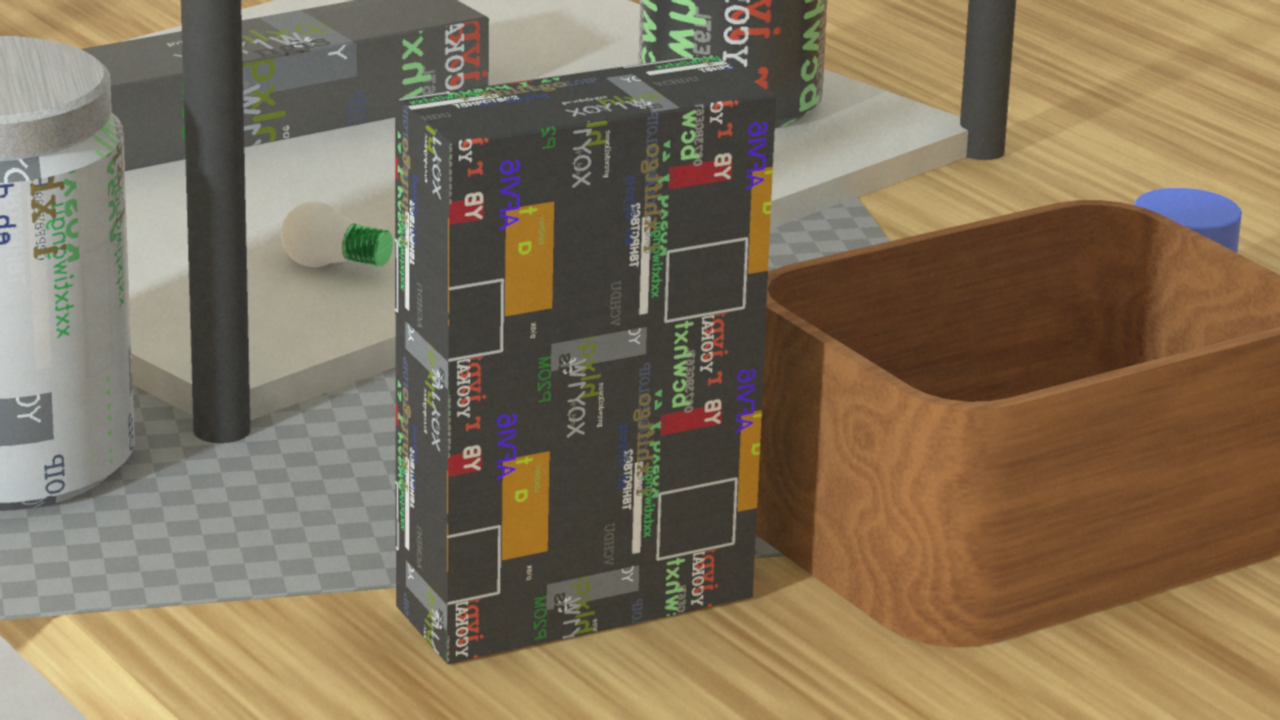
Camera distance of the bulb near <332, 237>? Reply in plain English. -> 1.248m or so.
What's the as-the-crow-flies distance from the surface at <73, 137> to the bin near <1035, 466>? Reply in plain English. -> Somewhere around 0.313m.
How far is it from the bulb near <332, 237> over to the box near <579, 350>? Reply in plain English. -> Around 0.269m, point to point.
Could you check if the bin near <1035, 466> is closer to the camera than 0.4m? -> nope
Determine whether the box near <579, 350> is positioned farther from the camera than the surface at <775, 244>. -> nope
What's the camera depth reading for the surface at <1169, 550>? Reply in plain English. -> Around 1.072m.
